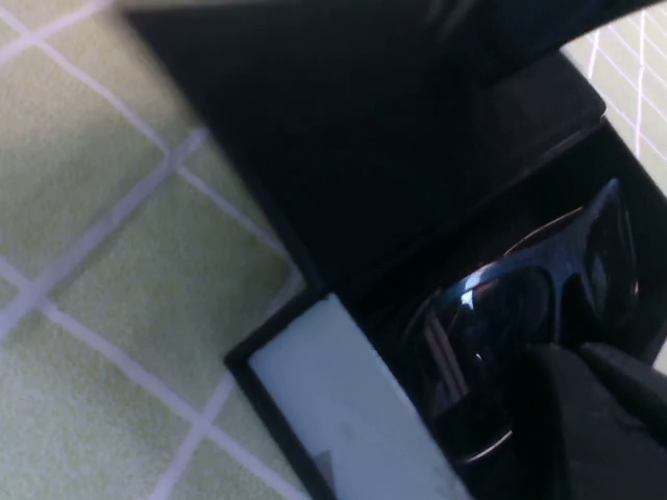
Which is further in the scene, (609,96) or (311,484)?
(609,96)

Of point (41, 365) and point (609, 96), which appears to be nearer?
point (41, 365)

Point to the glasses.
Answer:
[521, 302]

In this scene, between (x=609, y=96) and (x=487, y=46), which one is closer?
(x=487, y=46)

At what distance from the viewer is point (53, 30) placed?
0.471 ft

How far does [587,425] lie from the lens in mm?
71

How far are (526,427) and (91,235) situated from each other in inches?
3.50

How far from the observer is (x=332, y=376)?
4.67 inches

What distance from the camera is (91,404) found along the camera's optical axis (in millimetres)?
112

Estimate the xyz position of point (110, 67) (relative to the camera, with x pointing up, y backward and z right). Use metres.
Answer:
(0.045, -0.148, -0.051)

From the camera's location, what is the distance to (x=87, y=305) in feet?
0.39

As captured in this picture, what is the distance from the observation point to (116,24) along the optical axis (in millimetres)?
156

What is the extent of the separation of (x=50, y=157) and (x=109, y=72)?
0.03 meters

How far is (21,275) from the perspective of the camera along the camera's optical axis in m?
0.11

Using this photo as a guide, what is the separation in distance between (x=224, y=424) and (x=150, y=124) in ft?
0.23

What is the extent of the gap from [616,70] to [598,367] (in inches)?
12.92

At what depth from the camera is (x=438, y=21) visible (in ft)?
0.51

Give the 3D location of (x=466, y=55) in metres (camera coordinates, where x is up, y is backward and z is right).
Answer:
(0.052, -0.162, 0.035)

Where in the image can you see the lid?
(344,156)
